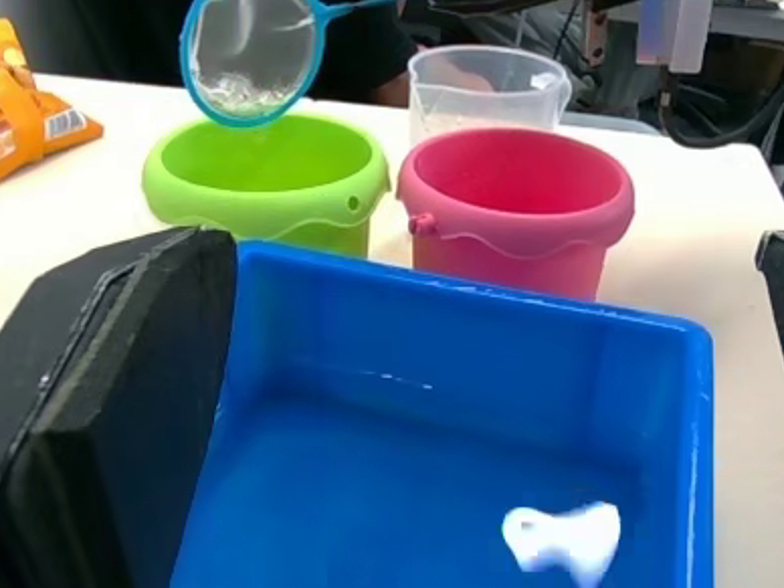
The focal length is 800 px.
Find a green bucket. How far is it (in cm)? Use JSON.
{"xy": [310, 164], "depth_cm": 42.5}
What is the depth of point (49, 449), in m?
0.057
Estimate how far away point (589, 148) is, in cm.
39.4
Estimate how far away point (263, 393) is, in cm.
35.1
